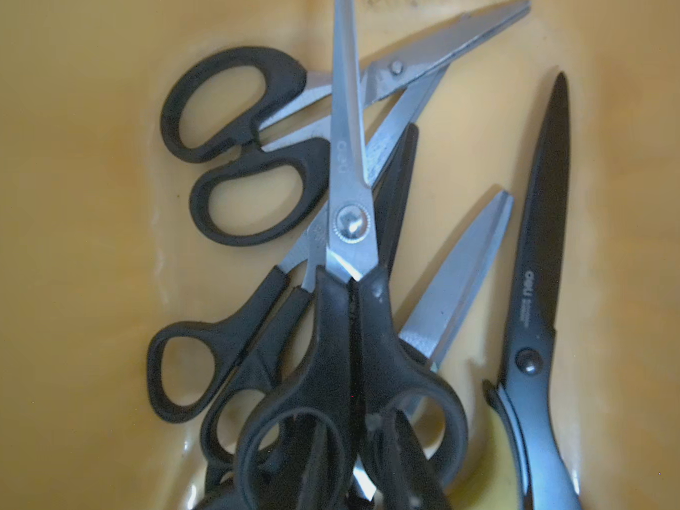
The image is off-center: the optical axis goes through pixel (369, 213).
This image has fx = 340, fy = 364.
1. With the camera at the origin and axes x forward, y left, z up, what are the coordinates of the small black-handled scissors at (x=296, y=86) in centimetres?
10.5, 2.1, 4.0
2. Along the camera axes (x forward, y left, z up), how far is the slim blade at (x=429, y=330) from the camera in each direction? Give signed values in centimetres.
10.6, -2.1, -3.2
